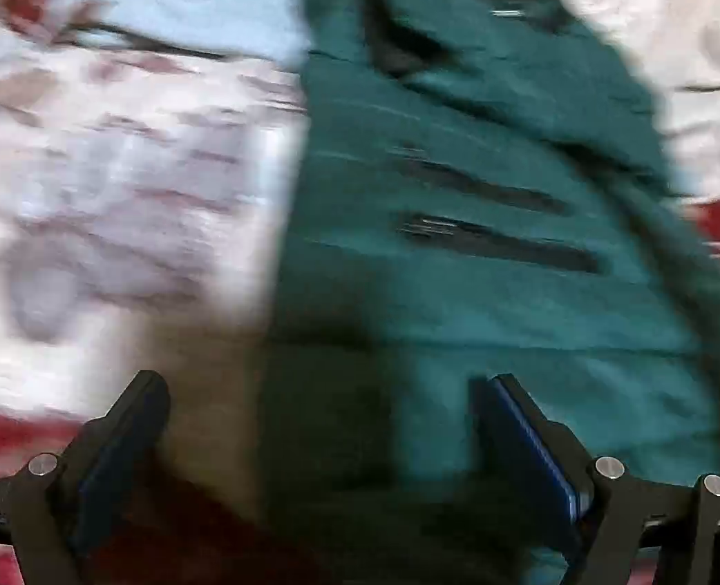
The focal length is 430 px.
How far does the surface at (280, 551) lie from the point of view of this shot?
10.6 cm
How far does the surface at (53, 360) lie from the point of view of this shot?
11.5 cm
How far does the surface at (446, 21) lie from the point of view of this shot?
28.6 cm
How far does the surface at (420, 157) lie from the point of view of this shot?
20.7 cm
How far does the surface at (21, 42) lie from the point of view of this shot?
23.6 cm
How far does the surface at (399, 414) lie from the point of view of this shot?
12.7 cm
